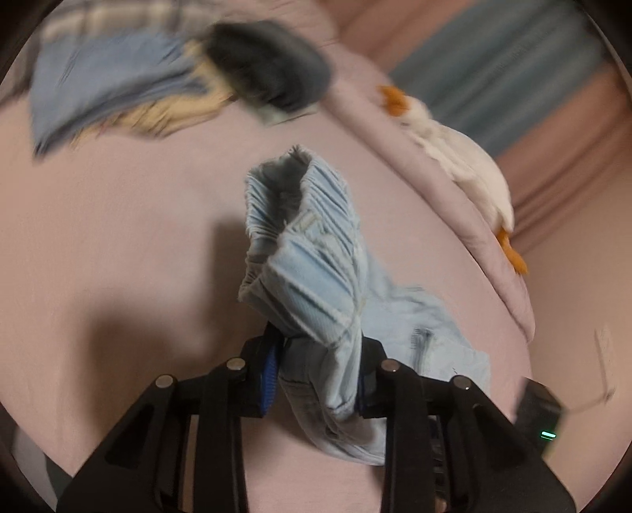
- farthest of the spot at pixel x=488, y=259 and the spot at pixel x=111, y=250: spot at pixel x=488, y=259
- nearer of the spot at pixel x=193, y=130 and the spot at pixel x=314, y=440: spot at pixel x=314, y=440
- the spot at pixel x=477, y=216 range from camera (cm): 57
- more remote of the spot at pixel x=164, y=406 and the spot at pixel x=374, y=246: spot at pixel x=374, y=246
